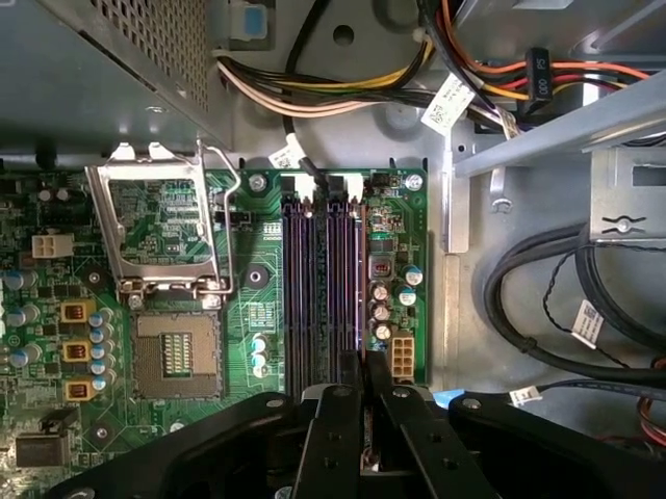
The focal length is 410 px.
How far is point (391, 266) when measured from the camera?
0.188 metres

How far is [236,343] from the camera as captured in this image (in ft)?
0.638

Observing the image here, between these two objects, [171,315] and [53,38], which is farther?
[171,315]

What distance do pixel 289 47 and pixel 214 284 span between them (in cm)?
11.7

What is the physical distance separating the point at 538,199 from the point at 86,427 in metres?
0.249

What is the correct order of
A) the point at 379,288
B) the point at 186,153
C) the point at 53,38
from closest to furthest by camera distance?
the point at 53,38, the point at 186,153, the point at 379,288

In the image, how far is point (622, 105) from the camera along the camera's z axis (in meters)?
0.085

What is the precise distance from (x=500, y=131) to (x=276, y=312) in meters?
0.136

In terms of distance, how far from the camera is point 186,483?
83 millimetres

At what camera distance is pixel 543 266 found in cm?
21.2

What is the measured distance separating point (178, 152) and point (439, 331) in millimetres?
148

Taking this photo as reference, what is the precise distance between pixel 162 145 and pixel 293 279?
0.078m

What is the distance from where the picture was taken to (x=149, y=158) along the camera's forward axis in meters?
0.162

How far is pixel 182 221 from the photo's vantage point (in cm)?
18.9

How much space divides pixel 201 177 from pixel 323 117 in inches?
2.68

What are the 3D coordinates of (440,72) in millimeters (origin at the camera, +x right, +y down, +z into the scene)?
(50, -85, 190)

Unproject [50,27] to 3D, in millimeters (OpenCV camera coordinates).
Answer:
(-49, -39, 70)

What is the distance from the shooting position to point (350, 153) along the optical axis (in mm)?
199

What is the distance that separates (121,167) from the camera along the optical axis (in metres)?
0.163

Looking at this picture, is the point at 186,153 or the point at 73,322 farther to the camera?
the point at 73,322

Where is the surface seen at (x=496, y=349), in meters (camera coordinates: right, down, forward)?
(0.085, 0.050, 0.213)

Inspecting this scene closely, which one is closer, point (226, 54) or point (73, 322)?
point (226, 54)

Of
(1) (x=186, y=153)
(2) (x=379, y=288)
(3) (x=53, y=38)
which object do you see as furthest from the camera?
(2) (x=379, y=288)
